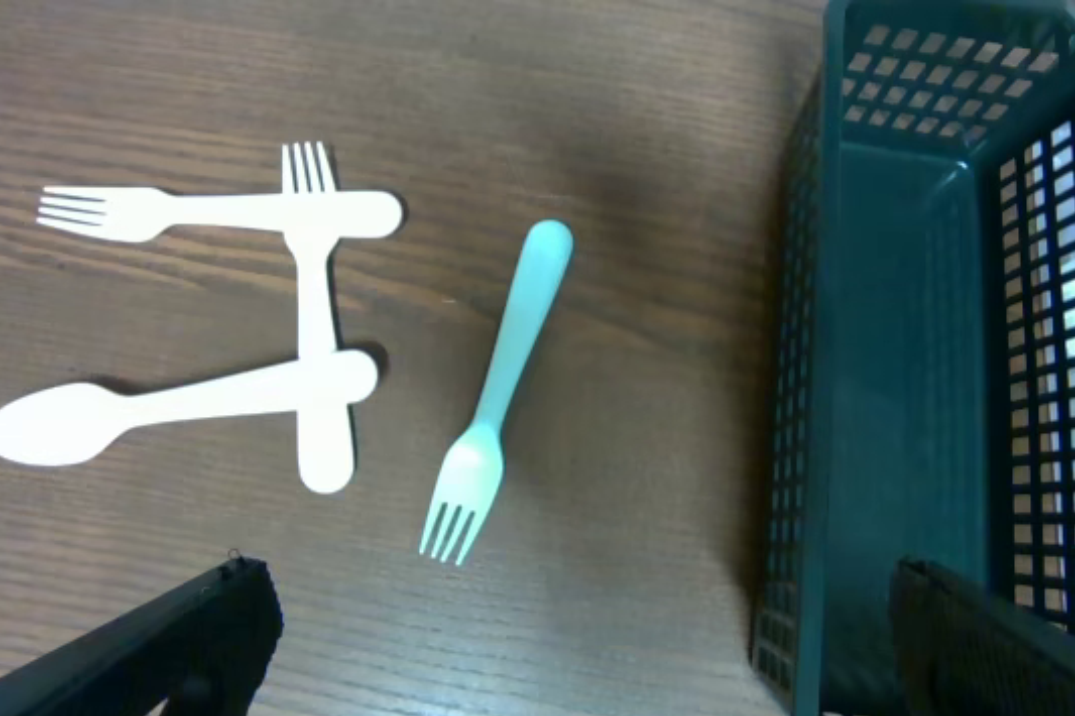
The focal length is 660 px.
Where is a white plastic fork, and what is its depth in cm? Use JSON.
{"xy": [107, 212], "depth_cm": 30.0}
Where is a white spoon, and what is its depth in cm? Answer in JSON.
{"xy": [57, 424], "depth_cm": 27.0}
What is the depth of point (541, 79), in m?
0.336
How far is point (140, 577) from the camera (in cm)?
26.5
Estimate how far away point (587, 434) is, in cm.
29.2
